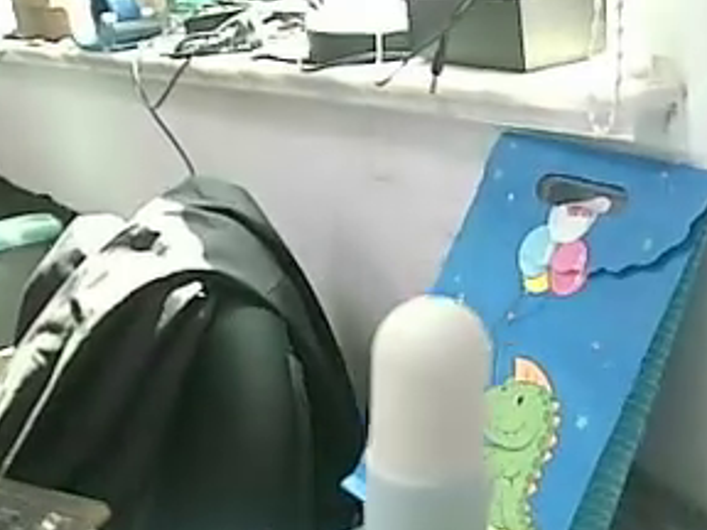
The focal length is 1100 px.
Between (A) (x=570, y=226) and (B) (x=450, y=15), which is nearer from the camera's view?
(A) (x=570, y=226)

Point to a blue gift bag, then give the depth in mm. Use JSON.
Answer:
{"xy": [573, 361], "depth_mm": 640}

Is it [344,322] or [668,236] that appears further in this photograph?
[344,322]

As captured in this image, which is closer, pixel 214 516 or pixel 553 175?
pixel 553 175

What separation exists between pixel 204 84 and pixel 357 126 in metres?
0.305

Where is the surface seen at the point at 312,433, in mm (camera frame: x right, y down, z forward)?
(-34, 139, 923)

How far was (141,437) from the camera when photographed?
0.883 m

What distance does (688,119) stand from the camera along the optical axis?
61.7 cm

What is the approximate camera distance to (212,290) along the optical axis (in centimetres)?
89.8

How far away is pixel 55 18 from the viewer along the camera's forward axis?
1823 mm

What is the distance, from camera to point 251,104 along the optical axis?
3.610 ft

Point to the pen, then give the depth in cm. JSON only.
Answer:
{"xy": [428, 457], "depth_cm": 11.3}

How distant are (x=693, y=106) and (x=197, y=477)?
483mm

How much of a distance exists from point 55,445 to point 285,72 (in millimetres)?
382

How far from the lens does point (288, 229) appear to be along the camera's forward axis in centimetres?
109.1

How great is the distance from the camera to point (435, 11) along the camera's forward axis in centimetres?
84.3

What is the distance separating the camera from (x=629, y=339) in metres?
0.615

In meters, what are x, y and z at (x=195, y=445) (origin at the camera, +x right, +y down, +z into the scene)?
(-0.123, 0.142, 0.881)

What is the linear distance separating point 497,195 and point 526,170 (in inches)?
1.06
